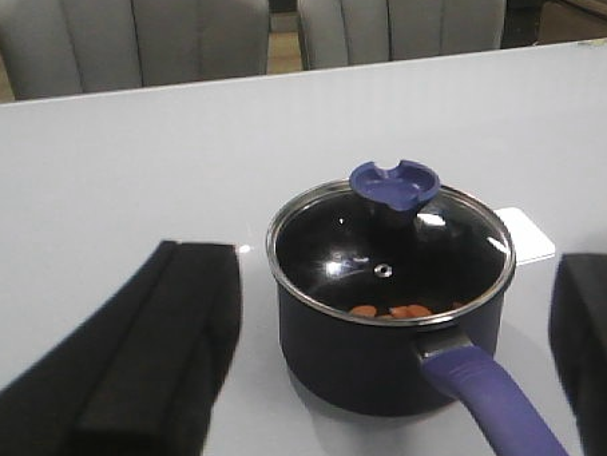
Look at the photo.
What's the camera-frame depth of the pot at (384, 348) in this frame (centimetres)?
39.2 centimetres
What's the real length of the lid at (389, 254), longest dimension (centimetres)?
16.8 centimetres
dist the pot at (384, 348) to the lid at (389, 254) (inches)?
2.5 inches
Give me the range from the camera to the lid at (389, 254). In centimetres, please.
43.5 centimetres
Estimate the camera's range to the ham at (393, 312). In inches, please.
15.7 inches
